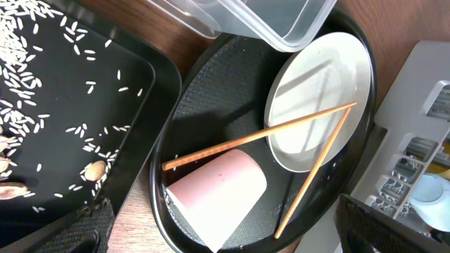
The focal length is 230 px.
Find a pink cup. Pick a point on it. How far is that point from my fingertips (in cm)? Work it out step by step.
Where the fingertips would meet: at (223, 208), depth: about 9.5 cm
Pink cup: at (214, 195), depth: about 20.3 cm
Ahead = object depth - fingertip depth = 20.3 - 9.5 = 10.8 cm
Right of the fingertips: about -0.9 cm
Down from the fingertips: about 2.7 cm
Straight-line distance = sqrt(ahead^2 + right^2 + down^2) = sqrt(10.8^2 + (-0.9)^2 + 2.7^2) = 11.2 cm
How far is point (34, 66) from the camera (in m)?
0.155
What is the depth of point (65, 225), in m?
0.069
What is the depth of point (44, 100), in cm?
16.4
